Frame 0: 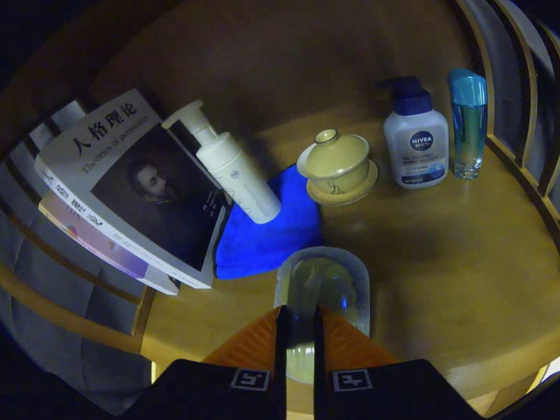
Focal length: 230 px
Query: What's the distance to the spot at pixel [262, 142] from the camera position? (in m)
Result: 0.310 metres
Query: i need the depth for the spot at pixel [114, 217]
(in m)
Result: 0.177 metres
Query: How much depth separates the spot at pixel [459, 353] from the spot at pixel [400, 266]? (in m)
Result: 0.083 metres
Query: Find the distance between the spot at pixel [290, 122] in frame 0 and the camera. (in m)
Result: 0.278 metres
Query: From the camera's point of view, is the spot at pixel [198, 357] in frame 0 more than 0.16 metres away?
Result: yes
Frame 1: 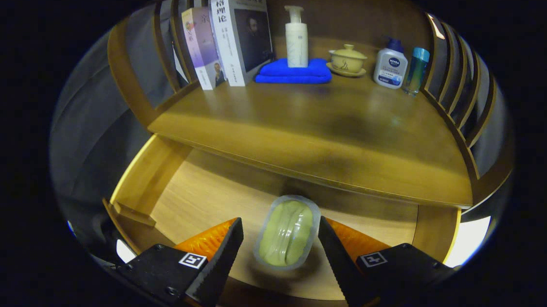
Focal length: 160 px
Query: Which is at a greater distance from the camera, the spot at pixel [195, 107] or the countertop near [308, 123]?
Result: the spot at pixel [195, 107]
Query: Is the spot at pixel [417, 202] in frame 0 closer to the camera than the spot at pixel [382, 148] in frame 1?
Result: no
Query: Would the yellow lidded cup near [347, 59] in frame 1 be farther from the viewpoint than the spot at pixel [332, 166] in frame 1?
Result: yes
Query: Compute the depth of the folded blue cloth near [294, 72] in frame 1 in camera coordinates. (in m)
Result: 0.250 metres
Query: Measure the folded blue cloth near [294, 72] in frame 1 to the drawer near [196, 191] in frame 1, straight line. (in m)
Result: 0.300 metres
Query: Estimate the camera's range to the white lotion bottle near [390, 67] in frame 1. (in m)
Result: 0.200 metres
